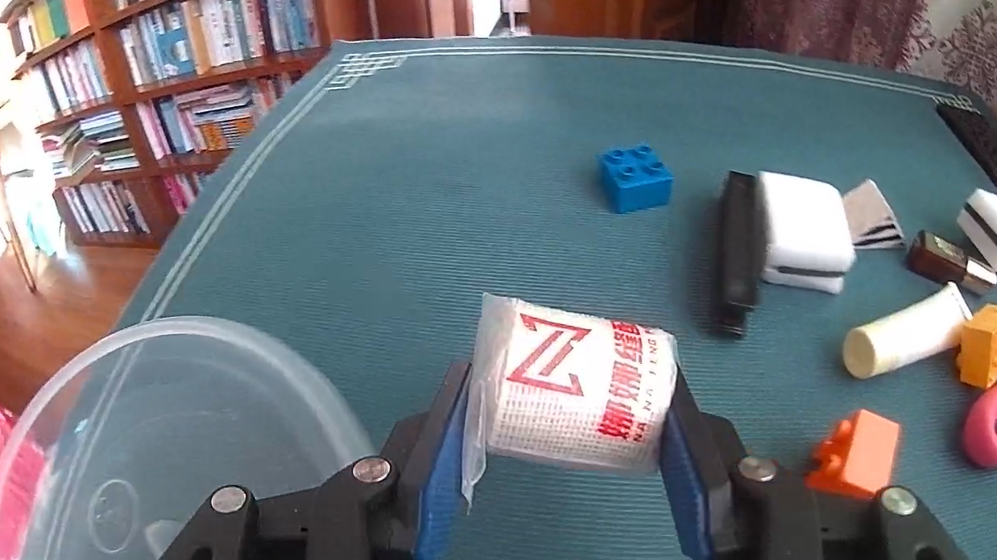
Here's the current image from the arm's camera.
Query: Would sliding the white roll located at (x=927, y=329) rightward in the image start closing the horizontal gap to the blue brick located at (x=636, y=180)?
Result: No
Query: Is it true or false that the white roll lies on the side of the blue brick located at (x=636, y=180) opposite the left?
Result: True
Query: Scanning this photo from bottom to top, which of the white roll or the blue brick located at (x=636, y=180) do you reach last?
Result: The blue brick
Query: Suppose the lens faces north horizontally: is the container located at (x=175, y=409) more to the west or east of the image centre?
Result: West
